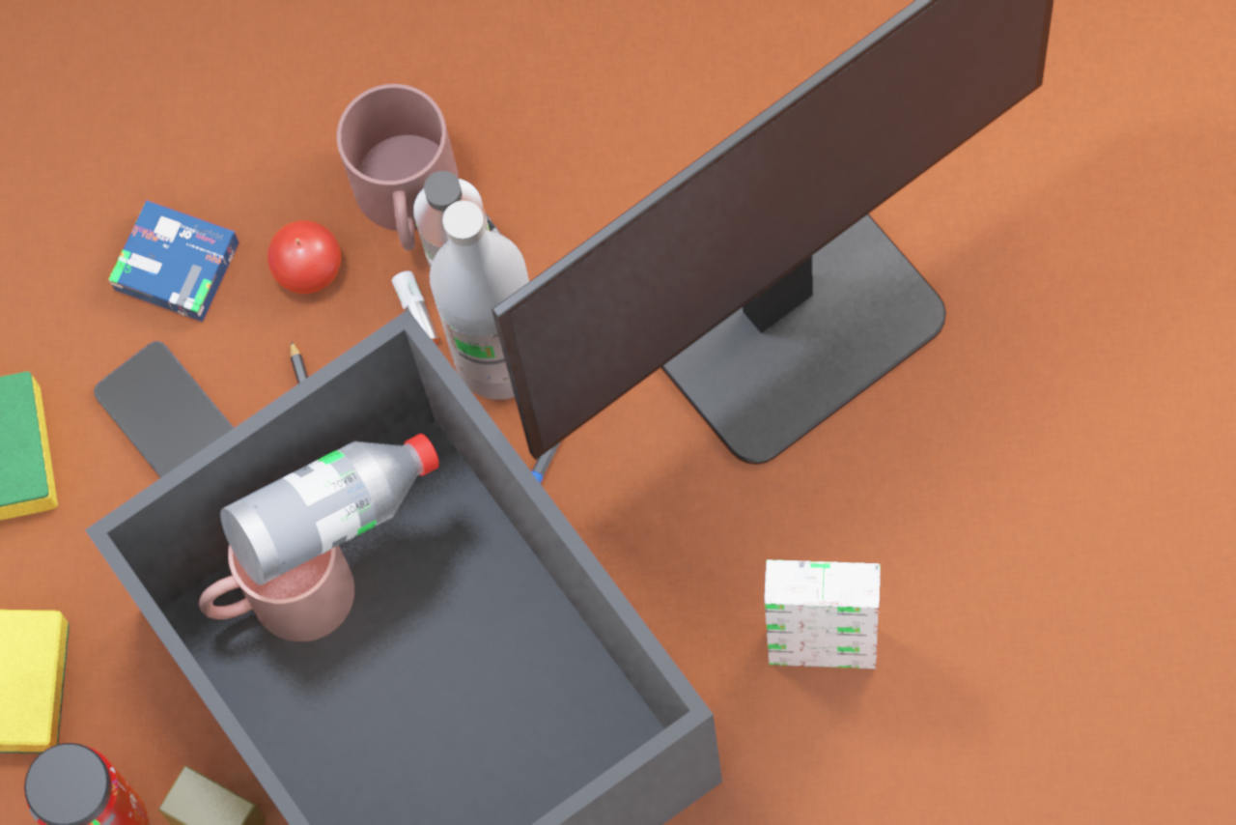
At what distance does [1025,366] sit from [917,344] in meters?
0.091

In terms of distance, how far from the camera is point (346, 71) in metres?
2.960

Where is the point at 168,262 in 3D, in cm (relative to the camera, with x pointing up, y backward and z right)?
(12.6, -288.3, -37.8)

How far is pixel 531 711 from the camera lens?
2.760 m

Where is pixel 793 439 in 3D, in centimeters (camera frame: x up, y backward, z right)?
(-2.2, -281.6, 14.4)

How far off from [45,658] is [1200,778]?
930 mm

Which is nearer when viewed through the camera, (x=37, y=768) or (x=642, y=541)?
(x=37, y=768)

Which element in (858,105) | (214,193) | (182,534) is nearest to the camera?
(858,105)

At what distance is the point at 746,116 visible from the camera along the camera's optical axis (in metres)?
2.924

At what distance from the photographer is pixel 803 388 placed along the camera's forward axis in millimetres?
2829

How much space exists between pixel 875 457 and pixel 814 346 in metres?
0.107

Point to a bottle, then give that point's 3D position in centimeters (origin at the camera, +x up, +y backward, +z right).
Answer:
(471, 296), at (9.0, -265.8, -11.3)

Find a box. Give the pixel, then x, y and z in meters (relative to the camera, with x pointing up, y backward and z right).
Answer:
(174,261), at (0.127, -2.883, -0.373)

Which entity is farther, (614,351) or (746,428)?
(746,428)

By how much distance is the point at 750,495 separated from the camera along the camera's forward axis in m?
2.812

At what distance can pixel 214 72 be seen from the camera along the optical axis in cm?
296.7

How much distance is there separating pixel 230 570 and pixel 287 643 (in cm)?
8.0

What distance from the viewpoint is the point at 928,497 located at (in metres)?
2.803

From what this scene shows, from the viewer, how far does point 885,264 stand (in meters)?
2.861
